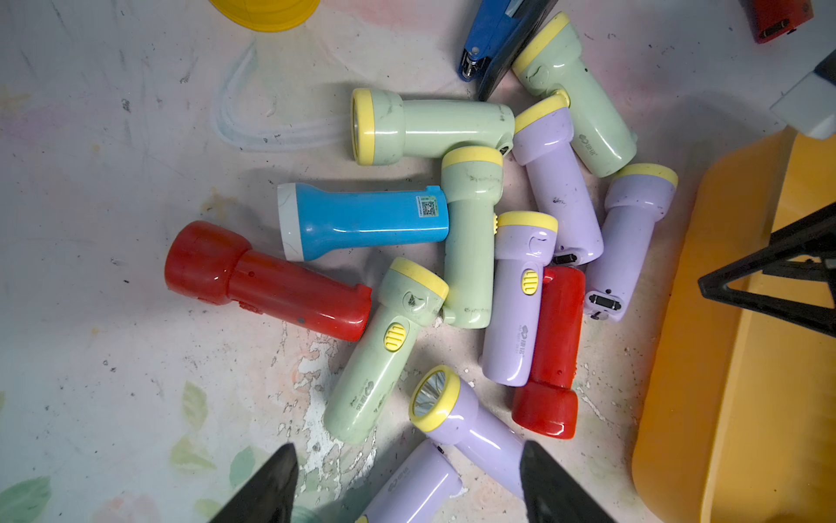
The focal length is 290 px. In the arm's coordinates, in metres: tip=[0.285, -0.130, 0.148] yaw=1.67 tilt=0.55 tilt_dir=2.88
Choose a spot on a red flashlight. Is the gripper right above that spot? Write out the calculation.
Red flashlight: at (216, 271)
Going straight down, the gripper lands at: (376, 366)
Error right in the image ≈ -0.097 m
Error up in the image ≈ 0.059 m
Image right, in the arm's axes = (cos(yaw), sin(yaw)) = (cos(1.67), sin(1.67)) = (-0.099, 0.995)
Image up, in the arm's axes = (-sin(yaw), cos(yaw)) = (-0.995, -0.099)
Move = error right × image right + error up × image up = -0.097 × (-0.099, 0.995) + 0.059 × (-0.995, -0.099) = (-0.049, -0.102) m
Target = tip + move = (0.285, -0.130) + (-0.049, -0.102) = (0.236, -0.232) m
Distance to move = √((-0.049)² + (-0.102)²) = 0.113 m
Lined up (within 0.02 m)? 0.113 ≥ 0.02, so no
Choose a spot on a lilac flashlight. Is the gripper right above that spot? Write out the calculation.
Lilac flashlight: at (642, 186)
Going straight down, the gripper lands at: (376, 366)
Error right in the image ≈ 0.213 m
Error up in the image ≈ 0.124 m
Image right, in the arm's axes = (cos(yaw), sin(yaw)) = (cos(1.67), sin(1.67)) = (-0.099, 0.995)
Image up, in the arm's axes = (-sin(yaw), cos(yaw)) = (-0.995, -0.099)
Move = error right × image right + error up × image up = 0.213 × (-0.099, 0.995) + 0.124 × (-0.995, -0.099) = (-0.144, 0.200) m
Target = tip + move = (0.285, -0.130) + (-0.144, 0.200) = (0.141, 0.070) m
Distance to move = √((-0.144)² + 0.200²) = 0.246 m
Lined up (within 0.02 m)? 0.246 ≥ 0.02, so no
